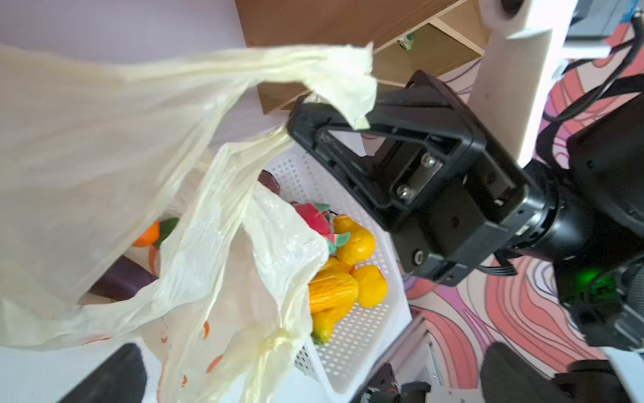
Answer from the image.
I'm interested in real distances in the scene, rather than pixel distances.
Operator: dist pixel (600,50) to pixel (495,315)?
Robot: My estimate is 77.8 centimetres.
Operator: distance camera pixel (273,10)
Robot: 57.1 centimetres.
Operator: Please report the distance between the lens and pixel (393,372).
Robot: About 73.7 centimetres.
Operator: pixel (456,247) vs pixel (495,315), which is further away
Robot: Pixel (495,315) is the farther one.
